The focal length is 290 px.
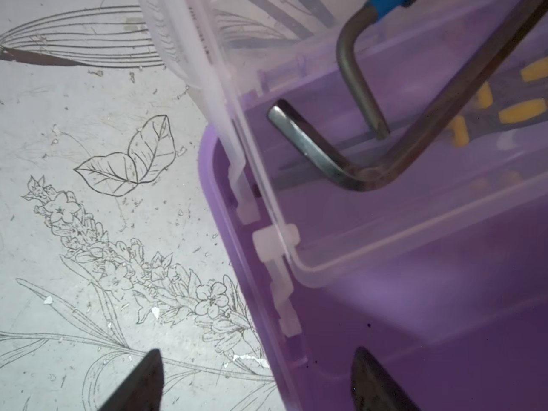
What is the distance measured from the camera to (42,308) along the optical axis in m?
0.176

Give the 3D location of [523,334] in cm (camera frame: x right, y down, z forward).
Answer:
(13.9, 6.7, 16.9)

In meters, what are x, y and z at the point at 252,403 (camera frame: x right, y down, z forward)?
(-0.014, 0.116, 0.181)

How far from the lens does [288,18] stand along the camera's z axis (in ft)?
0.576

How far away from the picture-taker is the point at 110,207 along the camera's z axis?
175mm

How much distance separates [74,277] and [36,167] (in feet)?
0.228

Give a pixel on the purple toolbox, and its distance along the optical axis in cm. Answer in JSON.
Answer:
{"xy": [474, 306], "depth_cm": 17.8}

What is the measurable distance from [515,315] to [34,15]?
0.340 meters

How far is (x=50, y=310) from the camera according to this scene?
0.577 ft

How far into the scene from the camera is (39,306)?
17.6 centimetres

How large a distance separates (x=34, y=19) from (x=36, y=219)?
0.386 ft

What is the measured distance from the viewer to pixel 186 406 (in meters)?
0.180

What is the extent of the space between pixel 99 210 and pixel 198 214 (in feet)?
0.206

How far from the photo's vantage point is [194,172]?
0.176m

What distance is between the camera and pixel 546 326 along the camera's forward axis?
0.170m
